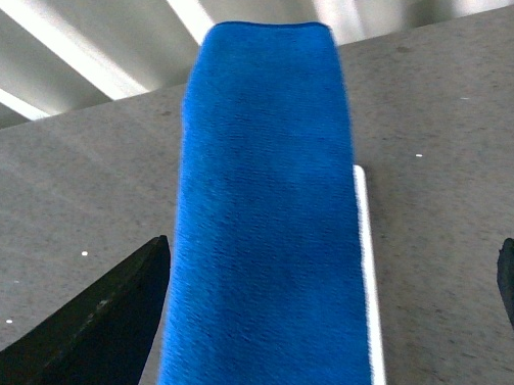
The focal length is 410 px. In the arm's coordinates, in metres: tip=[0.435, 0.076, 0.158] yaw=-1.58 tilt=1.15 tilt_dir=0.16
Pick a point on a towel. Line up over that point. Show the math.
Towel: pixel (266, 321)
Where the gripper would land: (414, 380)
Gap right in the picture: about -0.054 m
Gap up in the picture: about 0.009 m
Picture right, in the arm's axes = (cos(yaw), sin(yaw)) = (cos(-1.58), sin(-1.58)) = (-0.009, -1.000)
Picture up, in the arm's axes = (-sin(yaw), cos(yaw)) = (1.000, -0.009)
Move = gap right * picture right + gap up * picture up = -0.054 * (-0.009, -1.000) + 0.009 * (1.000, -0.009) = (0.009, 0.054) m
Target = tip + move = (0.435, 0.076) + (0.009, 0.054) = (0.444, 0.130) m
Distance to move = sqrt(0.009^2 + 0.054^2) = 0.055 m
Lined up to begin with (within 0.02 m)? 0.055 >= 0.02, so no
